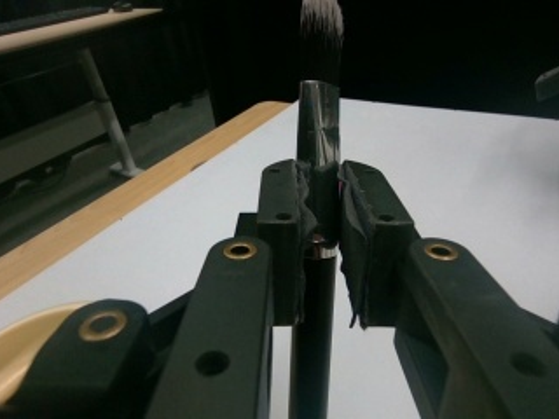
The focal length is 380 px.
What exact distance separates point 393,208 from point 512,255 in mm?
275

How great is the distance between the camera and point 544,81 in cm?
34.9

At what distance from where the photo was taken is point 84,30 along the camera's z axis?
3.531 feet

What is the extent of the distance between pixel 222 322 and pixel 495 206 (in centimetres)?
36.9

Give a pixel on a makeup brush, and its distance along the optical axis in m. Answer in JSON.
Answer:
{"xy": [318, 112], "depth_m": 0.103}

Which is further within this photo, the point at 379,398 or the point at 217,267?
the point at 379,398

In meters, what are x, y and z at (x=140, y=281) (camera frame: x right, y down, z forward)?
(-0.119, 0.063, 0.331)

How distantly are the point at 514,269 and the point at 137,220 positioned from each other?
0.36 metres

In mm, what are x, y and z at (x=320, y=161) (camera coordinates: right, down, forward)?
(11, -13, 103)

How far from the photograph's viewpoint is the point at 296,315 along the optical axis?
0.09m

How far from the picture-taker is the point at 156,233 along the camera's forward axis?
38.8 centimetres

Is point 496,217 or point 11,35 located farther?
point 11,35

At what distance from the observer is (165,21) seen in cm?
125.4

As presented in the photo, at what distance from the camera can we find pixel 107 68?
7.001ft

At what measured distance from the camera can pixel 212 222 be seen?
1.285 feet

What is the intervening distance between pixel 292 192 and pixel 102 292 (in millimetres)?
288

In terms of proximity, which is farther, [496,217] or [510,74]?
[510,74]

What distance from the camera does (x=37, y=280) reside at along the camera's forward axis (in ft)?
1.15
